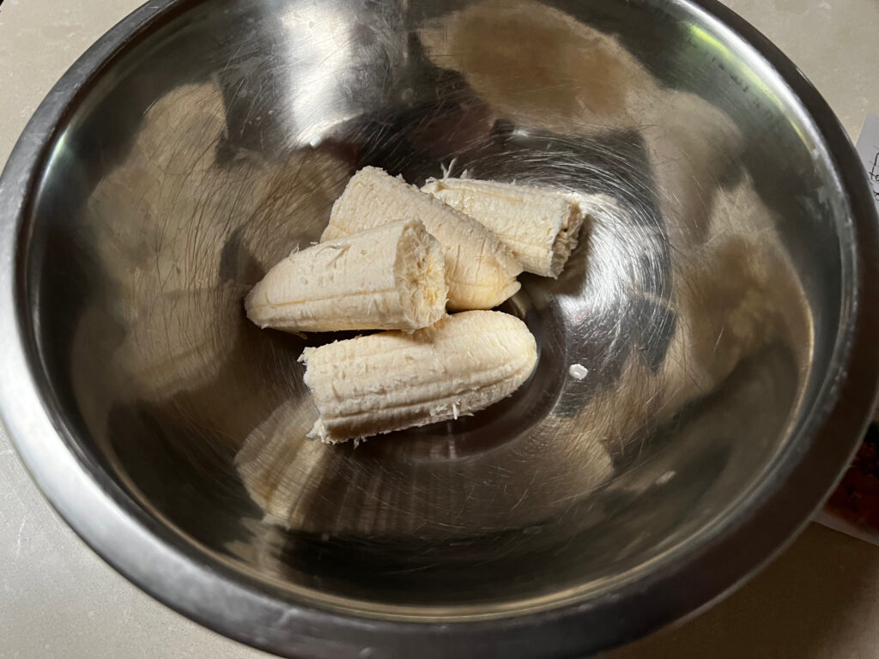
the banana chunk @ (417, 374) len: 3.0 inches
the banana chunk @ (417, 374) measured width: 1.2 inches
